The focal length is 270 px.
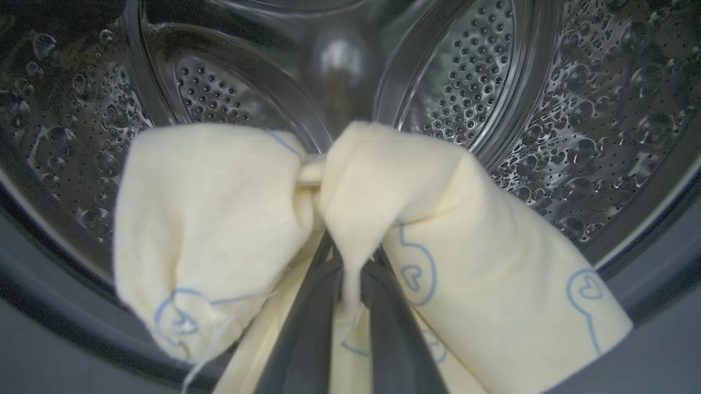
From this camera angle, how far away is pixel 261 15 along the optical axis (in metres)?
0.31

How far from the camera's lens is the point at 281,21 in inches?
12.20

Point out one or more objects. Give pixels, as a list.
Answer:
- clothes (219, 219)
